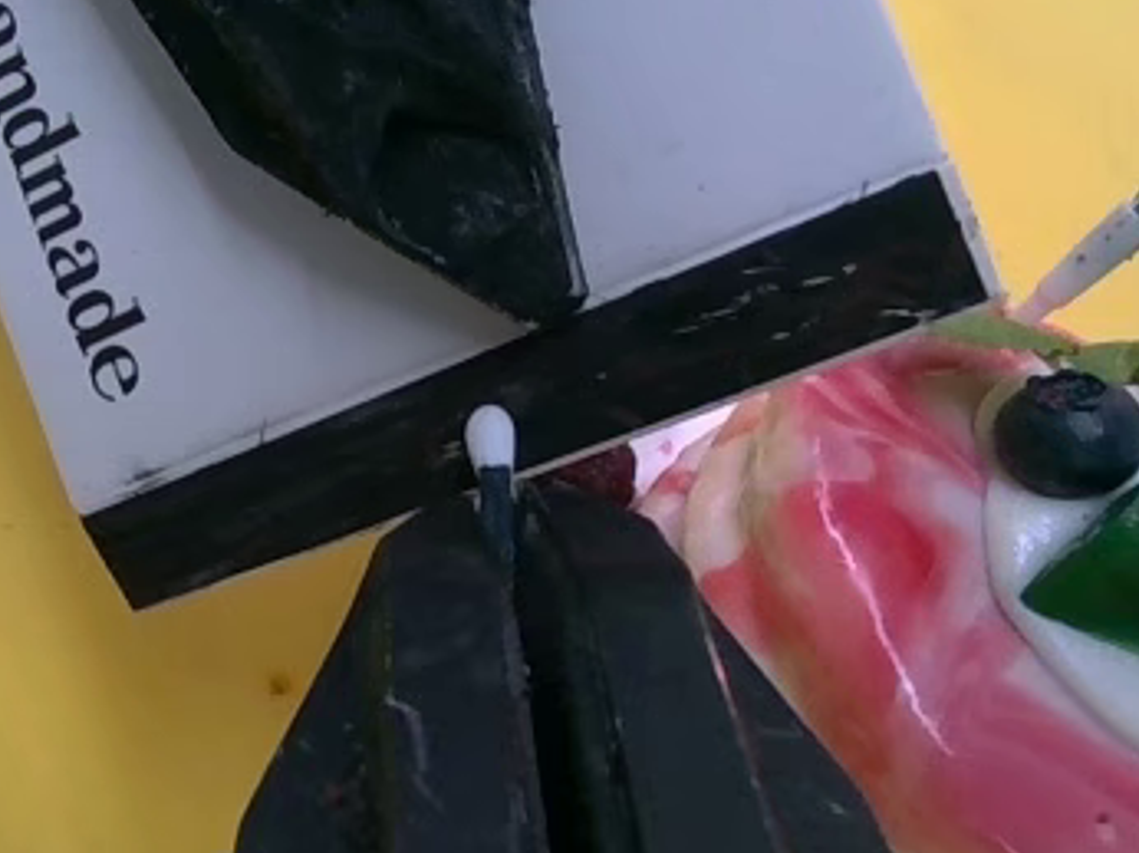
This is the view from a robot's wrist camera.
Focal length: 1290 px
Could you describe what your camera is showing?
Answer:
Black gripper jaws hold a white-tipped match close to the black strip of a white box, with a glossy pink and white object and a blueberry to the right on a yellow surface.
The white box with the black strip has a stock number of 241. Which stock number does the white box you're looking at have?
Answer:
Stock number 241.
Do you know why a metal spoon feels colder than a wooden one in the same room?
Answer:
Metal conducts heat away from the hand faster than wood does, so it feels colder.
How broad is the black strip at (594,383)?
Answer:
around 11 millimetres
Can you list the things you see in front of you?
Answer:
I see a white box with a black strip, a white-tipped match, black gripper jaws, a blueberry, green leaves and a glossy pink and white object on a yellow surface.
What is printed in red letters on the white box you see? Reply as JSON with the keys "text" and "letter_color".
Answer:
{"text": "andmade", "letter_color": "black, not red"}
